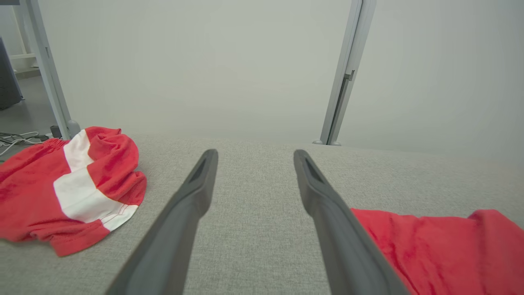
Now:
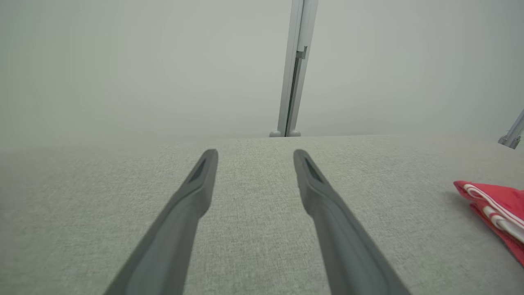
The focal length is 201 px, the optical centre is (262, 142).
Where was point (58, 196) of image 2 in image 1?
[184, 163]
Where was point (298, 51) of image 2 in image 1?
[345, 74]
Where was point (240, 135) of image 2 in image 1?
[287, 141]
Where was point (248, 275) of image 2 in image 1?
[308, 218]
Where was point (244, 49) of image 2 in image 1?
[300, 70]
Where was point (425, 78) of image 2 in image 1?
[470, 105]
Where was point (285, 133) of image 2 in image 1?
[327, 144]
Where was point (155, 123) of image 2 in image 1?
[220, 124]
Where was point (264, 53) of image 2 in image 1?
[316, 74]
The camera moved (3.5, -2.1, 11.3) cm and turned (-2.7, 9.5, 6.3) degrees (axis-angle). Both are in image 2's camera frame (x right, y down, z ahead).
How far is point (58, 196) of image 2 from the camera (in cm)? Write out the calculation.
Same point in image 1: (184, 163)
Lens distortion: too large to triangulate
Depth ≈ 20.4 cm
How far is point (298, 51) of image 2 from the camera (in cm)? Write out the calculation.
Same point in image 1: (345, 74)
Lens distortion: small
Without the rotation = (345, 74) rotated by (2.7, -9.5, -6.3) degrees = (301, 60)
Disparity in y = 60 − 51 = 9 px, too small to triangulate
Depth ≈ 58.1 cm
